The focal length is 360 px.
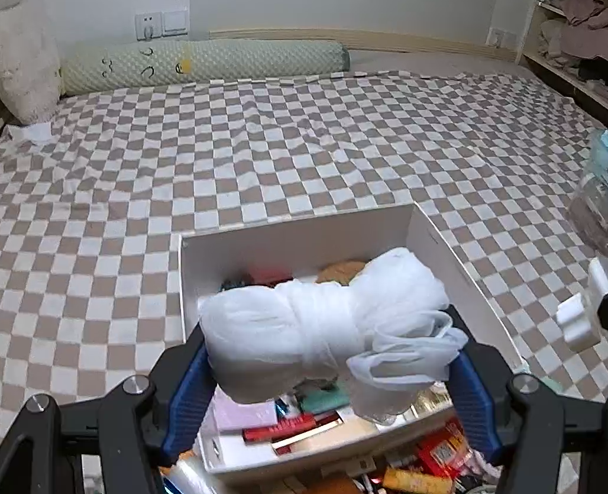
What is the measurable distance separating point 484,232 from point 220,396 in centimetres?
51.3

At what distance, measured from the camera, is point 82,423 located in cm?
6.9

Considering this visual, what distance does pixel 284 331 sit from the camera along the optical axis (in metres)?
0.101

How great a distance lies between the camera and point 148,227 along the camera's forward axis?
1.822 feet

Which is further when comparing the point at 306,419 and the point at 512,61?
the point at 512,61

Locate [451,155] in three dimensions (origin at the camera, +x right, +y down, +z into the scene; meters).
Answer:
(0.335, -0.204, 0.757)

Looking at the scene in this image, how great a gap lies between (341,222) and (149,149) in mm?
488

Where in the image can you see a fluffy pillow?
(17, 74)

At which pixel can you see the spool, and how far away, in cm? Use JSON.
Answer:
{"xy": [582, 316], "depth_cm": 12.6}

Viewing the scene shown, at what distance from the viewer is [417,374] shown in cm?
9.8

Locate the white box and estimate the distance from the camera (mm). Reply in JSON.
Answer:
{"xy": [271, 239], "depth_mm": 445}

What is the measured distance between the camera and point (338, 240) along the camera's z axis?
0.478m

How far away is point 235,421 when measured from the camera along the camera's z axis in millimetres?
353

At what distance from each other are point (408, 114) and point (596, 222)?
547 millimetres

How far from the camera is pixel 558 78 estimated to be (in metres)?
1.143

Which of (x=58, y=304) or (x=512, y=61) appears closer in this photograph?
(x=58, y=304)

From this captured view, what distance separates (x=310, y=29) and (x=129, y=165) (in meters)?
0.774

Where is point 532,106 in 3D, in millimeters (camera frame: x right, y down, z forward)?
(783, -471, 997)

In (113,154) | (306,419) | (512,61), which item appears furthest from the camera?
(512,61)

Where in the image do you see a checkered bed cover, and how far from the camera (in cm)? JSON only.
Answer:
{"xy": [153, 198], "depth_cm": 59.6}

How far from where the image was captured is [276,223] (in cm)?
42.8

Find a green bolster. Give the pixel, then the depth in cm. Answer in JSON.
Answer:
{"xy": [206, 65], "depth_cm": 92.4}
